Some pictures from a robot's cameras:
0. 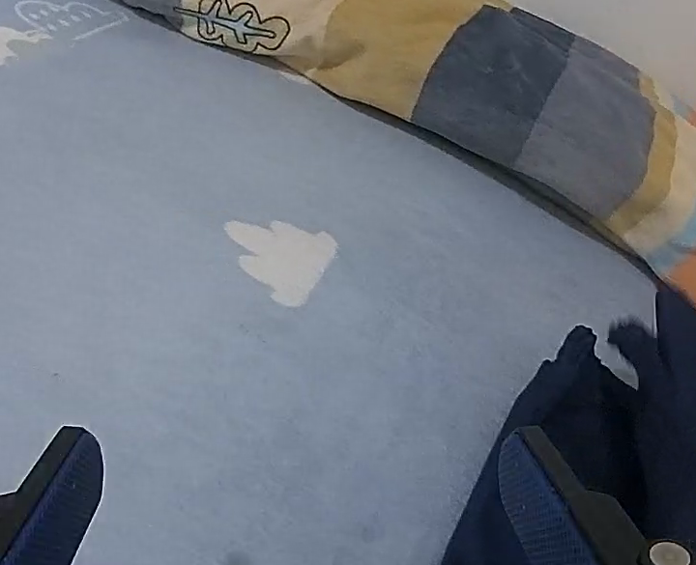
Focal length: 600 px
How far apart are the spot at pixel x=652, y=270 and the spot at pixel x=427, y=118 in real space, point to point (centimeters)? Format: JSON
{"value_cm": 28.0}

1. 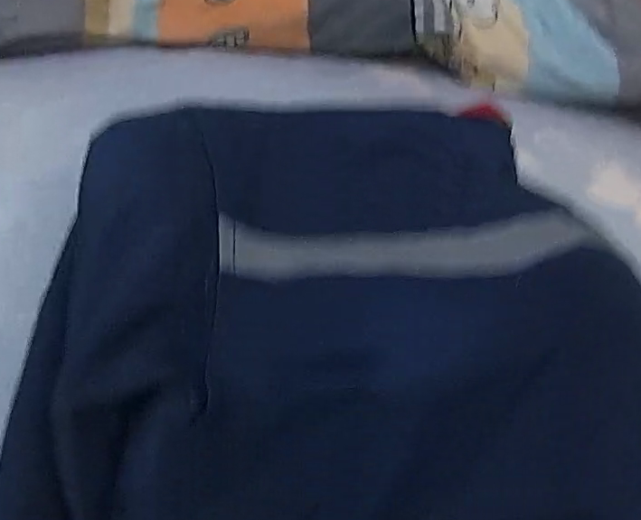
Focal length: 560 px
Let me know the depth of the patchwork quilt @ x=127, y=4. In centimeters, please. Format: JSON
{"value_cm": 57.8}

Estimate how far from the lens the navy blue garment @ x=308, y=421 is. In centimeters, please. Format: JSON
{"value_cm": 15.0}

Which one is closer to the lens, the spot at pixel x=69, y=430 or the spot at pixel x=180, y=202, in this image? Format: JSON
{"value": "spot at pixel x=69, y=430"}

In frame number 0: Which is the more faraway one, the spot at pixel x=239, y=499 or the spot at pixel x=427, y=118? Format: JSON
{"value": "spot at pixel x=427, y=118"}

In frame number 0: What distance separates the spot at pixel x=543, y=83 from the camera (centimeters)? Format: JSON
{"value_cm": 52.7}

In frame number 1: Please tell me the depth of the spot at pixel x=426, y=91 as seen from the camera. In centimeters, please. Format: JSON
{"value_cm": 60.3}

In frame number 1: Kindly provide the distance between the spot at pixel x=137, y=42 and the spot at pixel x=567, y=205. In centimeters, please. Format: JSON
{"value_cm": 54.7}

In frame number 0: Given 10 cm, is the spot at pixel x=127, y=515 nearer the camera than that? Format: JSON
{"value": false}

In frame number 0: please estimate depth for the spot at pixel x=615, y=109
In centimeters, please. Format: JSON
{"value_cm": 53.6}

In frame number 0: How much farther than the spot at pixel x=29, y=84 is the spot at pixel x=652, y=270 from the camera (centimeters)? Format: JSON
{"value_cm": 11.2}

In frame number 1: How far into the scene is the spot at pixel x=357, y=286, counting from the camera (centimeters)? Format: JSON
{"value_cm": 19.6}

